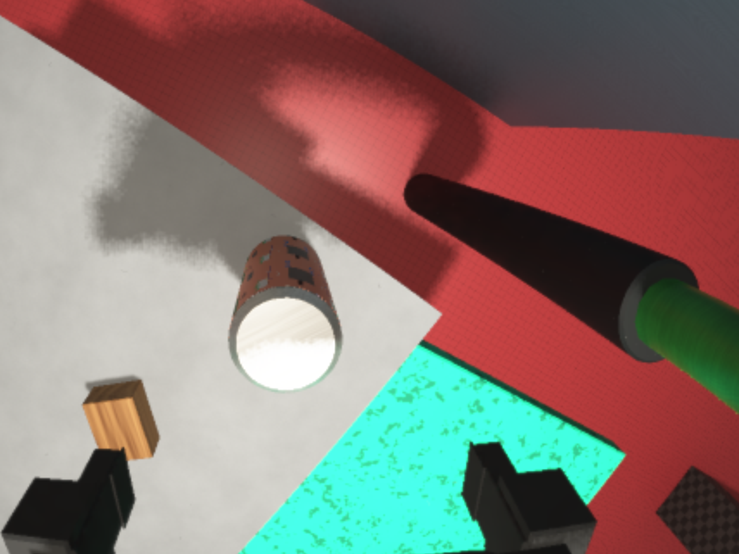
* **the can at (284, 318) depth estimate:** 242 mm.
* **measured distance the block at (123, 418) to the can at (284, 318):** 191 mm.
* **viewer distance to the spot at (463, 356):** 1295 mm.
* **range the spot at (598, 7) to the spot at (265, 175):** 787 mm.
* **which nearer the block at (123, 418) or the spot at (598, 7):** The block at (123, 418).
